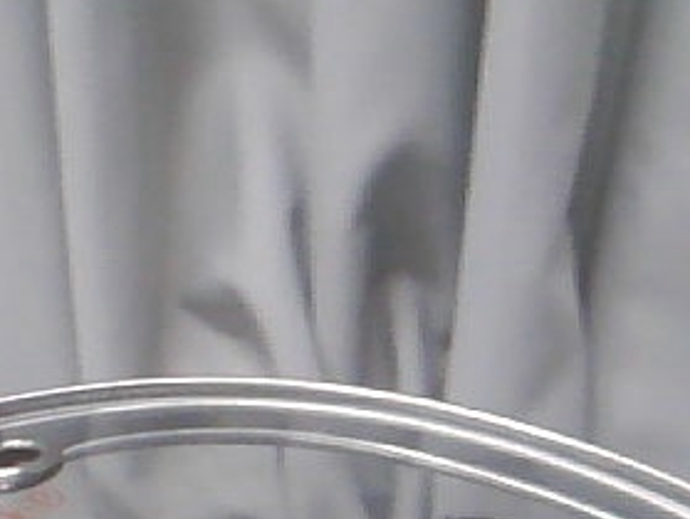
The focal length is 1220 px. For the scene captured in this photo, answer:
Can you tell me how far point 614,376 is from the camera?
571 mm

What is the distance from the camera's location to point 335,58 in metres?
0.526

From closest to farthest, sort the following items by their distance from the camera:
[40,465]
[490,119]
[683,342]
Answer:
[40,465], [490,119], [683,342]

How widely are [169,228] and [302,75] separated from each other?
0.101 meters

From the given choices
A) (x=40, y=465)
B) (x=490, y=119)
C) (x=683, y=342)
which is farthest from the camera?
(x=683, y=342)

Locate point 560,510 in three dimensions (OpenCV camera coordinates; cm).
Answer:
(3.8, 4.5, 22.3)

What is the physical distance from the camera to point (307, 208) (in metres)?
0.574

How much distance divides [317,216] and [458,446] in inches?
13.37

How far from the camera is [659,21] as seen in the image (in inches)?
20.57

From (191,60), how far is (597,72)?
183mm

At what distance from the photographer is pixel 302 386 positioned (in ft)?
0.731

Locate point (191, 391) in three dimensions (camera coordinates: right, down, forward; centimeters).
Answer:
(-2.8, 2.4, 22.2)

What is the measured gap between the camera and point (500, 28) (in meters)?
0.487

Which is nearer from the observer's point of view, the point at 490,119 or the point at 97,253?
the point at 490,119

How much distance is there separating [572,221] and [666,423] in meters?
0.106

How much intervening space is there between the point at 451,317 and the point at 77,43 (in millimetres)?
209

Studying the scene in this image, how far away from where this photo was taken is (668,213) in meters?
0.542

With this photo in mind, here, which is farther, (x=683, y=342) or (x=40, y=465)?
(x=683, y=342)

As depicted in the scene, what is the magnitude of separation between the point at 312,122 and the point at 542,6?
0.389 feet

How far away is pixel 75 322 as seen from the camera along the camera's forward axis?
575 millimetres

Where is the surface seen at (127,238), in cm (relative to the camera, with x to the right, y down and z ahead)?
(-10.1, -1.0, 56.3)

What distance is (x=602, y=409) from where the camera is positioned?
1.894ft

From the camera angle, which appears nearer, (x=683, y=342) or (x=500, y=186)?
(x=500, y=186)
